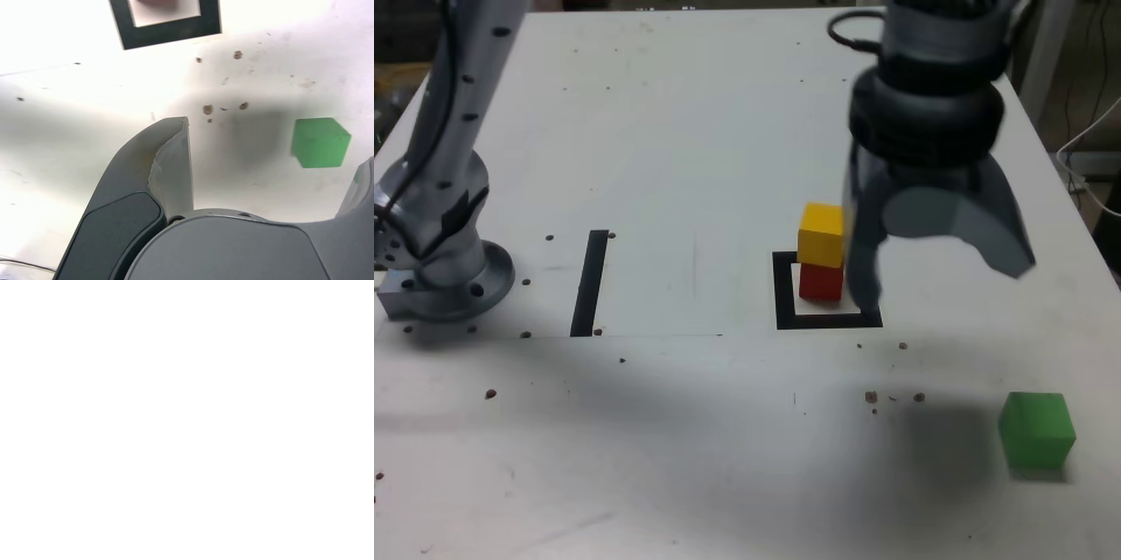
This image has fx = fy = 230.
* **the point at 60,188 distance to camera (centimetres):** 34.1
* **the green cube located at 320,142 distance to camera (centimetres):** 22.6
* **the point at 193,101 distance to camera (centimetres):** 25.2
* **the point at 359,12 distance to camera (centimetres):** 19.8
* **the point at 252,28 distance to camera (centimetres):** 20.9
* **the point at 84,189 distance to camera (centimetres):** 33.9
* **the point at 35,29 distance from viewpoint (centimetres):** 22.0
